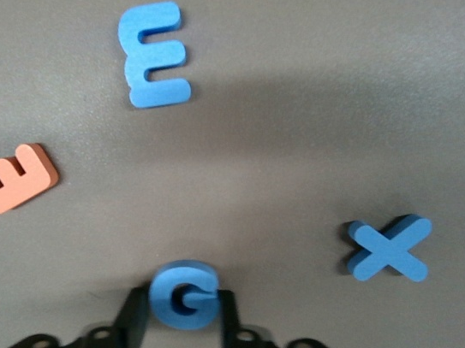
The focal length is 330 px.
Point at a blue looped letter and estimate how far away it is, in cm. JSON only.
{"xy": [188, 307], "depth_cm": 15.2}
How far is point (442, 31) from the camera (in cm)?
12.9
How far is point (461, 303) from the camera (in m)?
0.155
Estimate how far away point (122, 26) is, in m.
0.124
